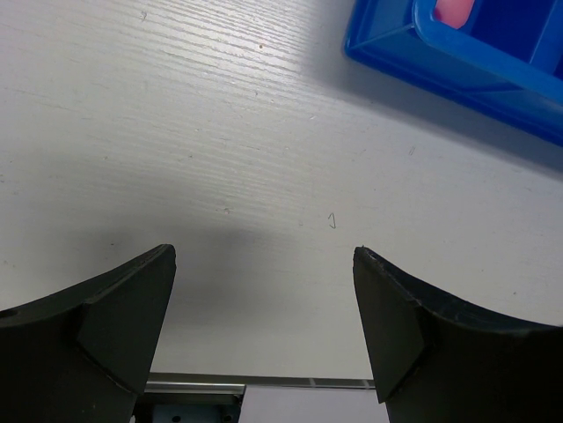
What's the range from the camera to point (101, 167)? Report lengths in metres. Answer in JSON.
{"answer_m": 0.210}

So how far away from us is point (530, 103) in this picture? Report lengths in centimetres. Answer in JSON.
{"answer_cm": 20.6}

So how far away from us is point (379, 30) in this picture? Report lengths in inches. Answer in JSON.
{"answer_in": 7.1}

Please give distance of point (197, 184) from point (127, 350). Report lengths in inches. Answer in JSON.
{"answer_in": 5.3}

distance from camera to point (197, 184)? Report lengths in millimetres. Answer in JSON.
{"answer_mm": 226}

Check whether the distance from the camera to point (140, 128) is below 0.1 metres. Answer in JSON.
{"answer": false}

